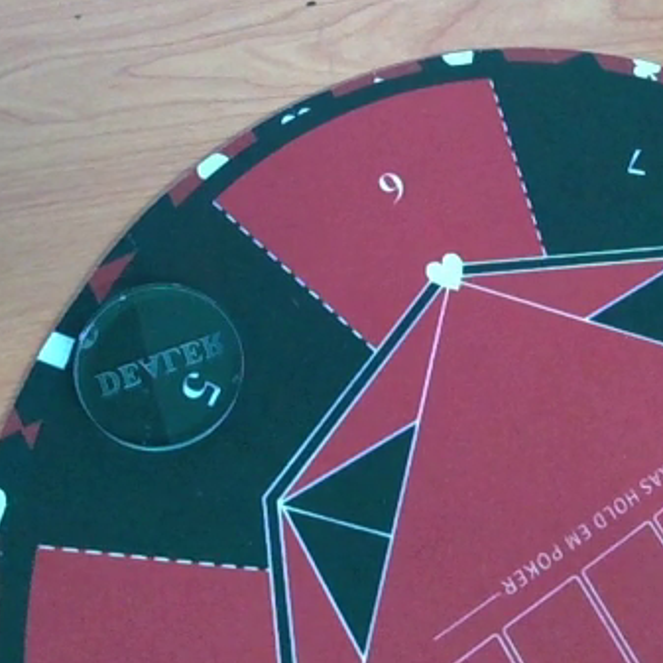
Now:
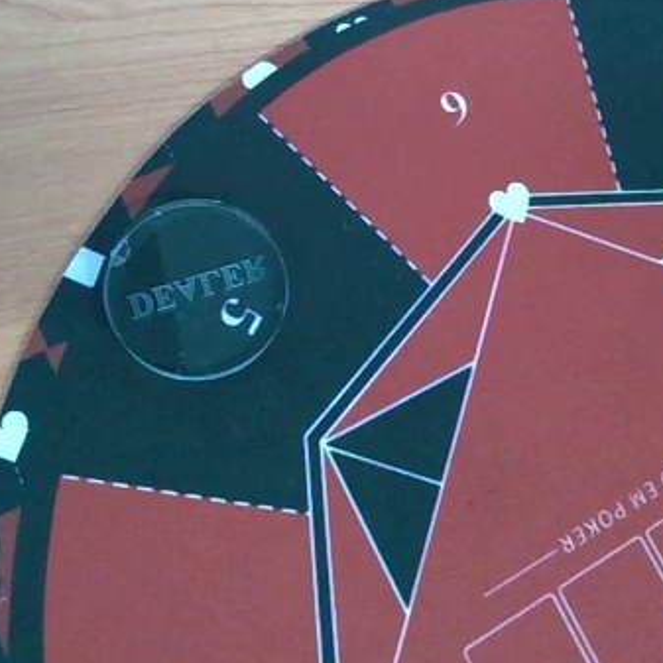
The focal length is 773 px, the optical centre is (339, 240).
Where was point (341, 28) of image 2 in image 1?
[286, 120]
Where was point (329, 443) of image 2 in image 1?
[286, 503]
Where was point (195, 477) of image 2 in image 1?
[163, 541]
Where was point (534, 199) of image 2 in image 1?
[467, 268]
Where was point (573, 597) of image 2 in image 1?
[516, 636]
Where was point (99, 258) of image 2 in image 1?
[69, 341]
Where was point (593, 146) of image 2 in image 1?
[519, 216]
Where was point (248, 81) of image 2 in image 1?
[203, 172]
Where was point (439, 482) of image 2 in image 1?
[389, 535]
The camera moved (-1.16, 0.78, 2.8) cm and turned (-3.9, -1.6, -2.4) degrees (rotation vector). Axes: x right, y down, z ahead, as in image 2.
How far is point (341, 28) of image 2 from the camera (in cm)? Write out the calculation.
Same point in image 1: (286, 120)
Lens distortion: small
Corrected for the turn = (286, 120) rotated by (3.9, 1.6, 2.4) degrees = (313, 64)
Parallax in y = 64 − 28 = 36 px
Pixels from centre = 64 − 240 = -176 px
Depth = (focal length × move down − pixels from centre × move ahead) / parallax = (773 × 0.78 − (-176) × 2.8) / 36 = (602.94 − (-492.8)) / 36 = 1095.74 / 36 = 30.4 cm
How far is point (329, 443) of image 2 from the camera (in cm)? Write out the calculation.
Same point in image 1: (286, 503)
Lens distortion: small
Corrected for the turn = (286, 503) rotated by (3.9, 1.6, 2.4) degrees = (299, 443)
Parallax in x = 299 − 329 = -30 px
Pixels from centre = 299 − 339 = -40 px
Depth = (focal length × move right − pixels from centre × move ahead) / parallax = (773 × (-1.16) − (-40) × 2.8) / (-30) = (-896.68 − (-112)) / (-30) = -784.68 / (-30) = 26.2 cm
